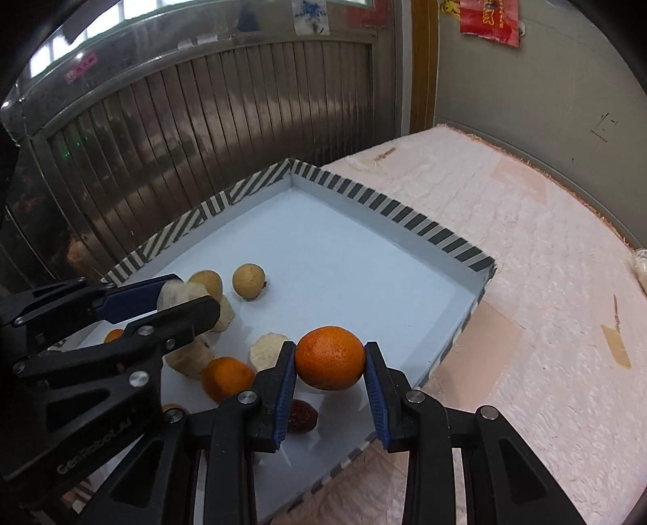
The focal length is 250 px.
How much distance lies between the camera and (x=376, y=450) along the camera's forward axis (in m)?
0.112

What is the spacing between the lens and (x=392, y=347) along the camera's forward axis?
0.485 ft

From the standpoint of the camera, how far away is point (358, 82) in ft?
1.294

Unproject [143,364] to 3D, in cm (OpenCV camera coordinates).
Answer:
(-6.3, 2.7, 6.7)

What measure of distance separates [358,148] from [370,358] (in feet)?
1.829

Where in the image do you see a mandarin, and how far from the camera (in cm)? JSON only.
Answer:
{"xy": [329, 357], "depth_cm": 10.3}

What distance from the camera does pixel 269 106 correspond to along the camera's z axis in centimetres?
32.3

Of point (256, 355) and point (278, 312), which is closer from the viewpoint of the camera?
point (256, 355)

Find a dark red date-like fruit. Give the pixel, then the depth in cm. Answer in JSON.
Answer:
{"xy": [300, 416], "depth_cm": 11.3}

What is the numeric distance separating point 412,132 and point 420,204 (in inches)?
19.19

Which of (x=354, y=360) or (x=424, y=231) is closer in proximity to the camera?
(x=354, y=360)

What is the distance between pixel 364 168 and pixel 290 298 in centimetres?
21.4

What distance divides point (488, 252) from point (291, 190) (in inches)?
8.42

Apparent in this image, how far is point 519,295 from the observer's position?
162 mm

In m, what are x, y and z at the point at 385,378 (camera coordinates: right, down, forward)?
(0.023, 0.035, 0.090)

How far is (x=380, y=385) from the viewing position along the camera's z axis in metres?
0.086

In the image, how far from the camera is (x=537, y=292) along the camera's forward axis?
16.1 centimetres

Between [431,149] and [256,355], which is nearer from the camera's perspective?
[256,355]

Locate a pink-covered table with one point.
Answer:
(546, 243)

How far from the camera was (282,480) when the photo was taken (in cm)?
10.3
